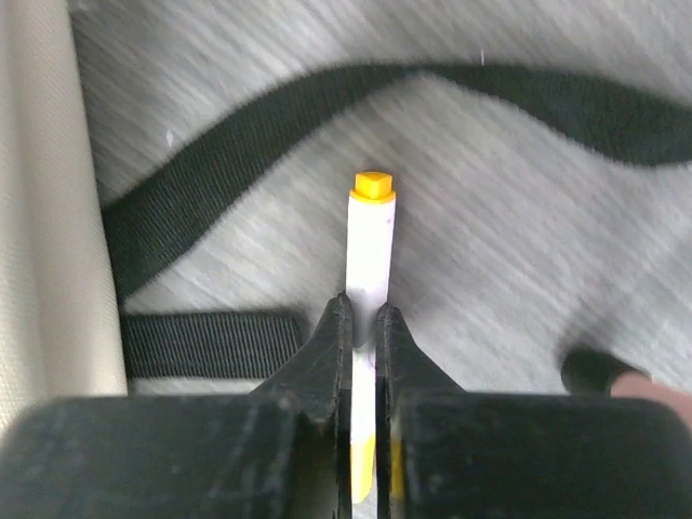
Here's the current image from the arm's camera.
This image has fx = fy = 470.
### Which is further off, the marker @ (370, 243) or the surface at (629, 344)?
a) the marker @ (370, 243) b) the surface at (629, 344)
b

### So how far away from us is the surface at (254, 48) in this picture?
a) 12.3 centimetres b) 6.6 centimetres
a

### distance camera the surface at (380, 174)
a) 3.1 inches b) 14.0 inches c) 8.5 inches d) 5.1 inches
d

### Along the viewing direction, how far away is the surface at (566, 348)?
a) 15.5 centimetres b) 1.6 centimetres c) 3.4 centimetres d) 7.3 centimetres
a

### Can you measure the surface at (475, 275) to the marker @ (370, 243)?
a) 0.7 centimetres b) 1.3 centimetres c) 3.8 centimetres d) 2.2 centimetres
c

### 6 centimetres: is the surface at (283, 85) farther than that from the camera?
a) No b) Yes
b

